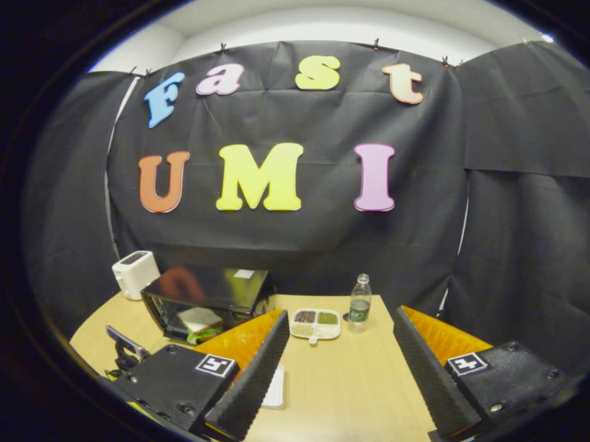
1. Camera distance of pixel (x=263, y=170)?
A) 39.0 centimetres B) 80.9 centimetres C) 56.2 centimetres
B
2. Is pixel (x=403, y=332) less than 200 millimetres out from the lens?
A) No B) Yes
B
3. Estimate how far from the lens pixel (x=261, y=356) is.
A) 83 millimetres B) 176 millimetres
A
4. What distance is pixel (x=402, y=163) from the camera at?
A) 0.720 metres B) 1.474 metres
A
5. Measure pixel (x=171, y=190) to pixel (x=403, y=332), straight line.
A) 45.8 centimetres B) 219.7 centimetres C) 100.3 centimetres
C
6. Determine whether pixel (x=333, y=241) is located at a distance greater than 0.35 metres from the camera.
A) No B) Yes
B
